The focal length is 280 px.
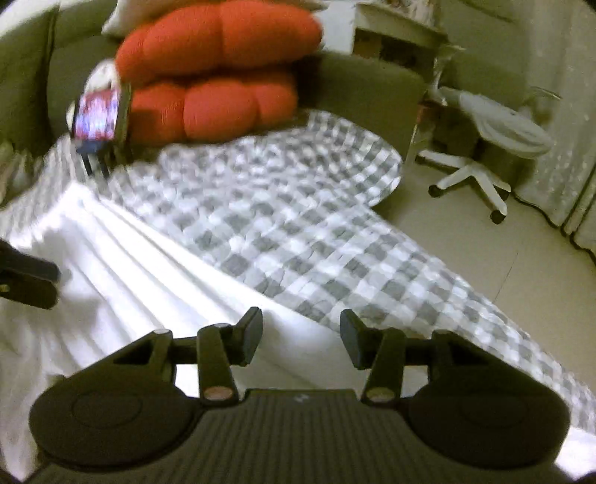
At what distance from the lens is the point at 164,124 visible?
0.34 m

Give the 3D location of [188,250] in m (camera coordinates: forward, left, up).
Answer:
(0.209, 0.088, -0.002)

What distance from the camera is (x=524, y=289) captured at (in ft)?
2.39

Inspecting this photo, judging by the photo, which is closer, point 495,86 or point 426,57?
point 495,86

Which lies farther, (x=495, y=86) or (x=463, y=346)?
(x=495, y=86)

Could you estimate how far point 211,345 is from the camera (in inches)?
3.22

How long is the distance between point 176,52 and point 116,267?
1.011 feet

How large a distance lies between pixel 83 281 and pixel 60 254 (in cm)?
6.2

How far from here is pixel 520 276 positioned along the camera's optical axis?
2.541ft

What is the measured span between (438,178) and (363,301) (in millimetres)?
1223

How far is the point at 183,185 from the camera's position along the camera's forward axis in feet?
0.89

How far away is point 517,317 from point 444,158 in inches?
32.78

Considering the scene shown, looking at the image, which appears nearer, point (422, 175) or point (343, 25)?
point (343, 25)

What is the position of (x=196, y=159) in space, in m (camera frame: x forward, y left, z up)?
(0.336, 0.135, 0.116)

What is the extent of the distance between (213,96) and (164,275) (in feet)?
0.96

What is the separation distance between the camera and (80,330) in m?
0.15

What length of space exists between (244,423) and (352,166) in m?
0.43

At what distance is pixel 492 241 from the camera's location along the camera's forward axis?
90.0 centimetres

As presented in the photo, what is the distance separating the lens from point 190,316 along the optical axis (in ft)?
0.55

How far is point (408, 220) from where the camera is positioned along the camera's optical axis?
0.93 m

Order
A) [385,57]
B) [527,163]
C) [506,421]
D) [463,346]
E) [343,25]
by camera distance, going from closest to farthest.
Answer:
[506,421]
[463,346]
[343,25]
[527,163]
[385,57]

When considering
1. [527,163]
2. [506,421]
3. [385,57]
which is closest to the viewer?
[506,421]

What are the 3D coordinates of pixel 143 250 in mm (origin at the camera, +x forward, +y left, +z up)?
(203, 128, -2)
